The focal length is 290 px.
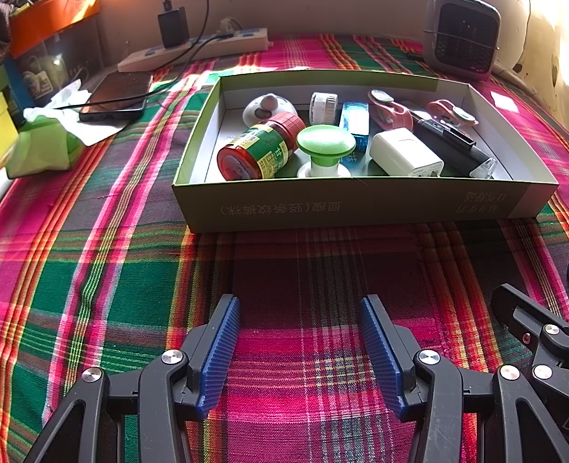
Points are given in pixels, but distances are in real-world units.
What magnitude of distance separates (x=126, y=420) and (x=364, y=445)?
4.06 inches

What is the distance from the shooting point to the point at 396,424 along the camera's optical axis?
0.295ft

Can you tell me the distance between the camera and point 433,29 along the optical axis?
286mm

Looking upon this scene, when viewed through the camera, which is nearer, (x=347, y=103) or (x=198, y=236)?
(x=198, y=236)

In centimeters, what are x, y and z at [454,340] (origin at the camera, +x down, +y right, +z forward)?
(5.1, 7.9, 11.0)

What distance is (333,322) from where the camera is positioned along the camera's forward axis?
0.121 m

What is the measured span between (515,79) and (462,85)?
0.311m

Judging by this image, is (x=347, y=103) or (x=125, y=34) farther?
(x=125, y=34)

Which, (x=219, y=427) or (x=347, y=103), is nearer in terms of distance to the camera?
(x=219, y=427)

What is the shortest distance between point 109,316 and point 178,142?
0.148 metres

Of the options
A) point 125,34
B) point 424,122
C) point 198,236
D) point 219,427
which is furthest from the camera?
point 125,34

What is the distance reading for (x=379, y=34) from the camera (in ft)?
1.451

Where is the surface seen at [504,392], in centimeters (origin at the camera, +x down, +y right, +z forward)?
(4.4, 5.8, 5.0)

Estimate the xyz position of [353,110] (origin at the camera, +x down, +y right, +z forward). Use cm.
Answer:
(-9.2, 5.2, 20.0)

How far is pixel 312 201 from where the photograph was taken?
13.4cm

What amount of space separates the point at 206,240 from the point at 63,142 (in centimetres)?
18.6

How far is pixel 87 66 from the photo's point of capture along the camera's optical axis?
1.351ft

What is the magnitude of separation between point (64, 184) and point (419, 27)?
0.631 m

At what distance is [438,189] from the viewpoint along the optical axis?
0.421 feet

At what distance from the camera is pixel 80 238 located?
0.160m

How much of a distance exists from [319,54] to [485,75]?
0.257m

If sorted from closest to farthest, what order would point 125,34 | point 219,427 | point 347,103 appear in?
point 219,427 < point 347,103 < point 125,34

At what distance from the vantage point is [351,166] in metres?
0.183
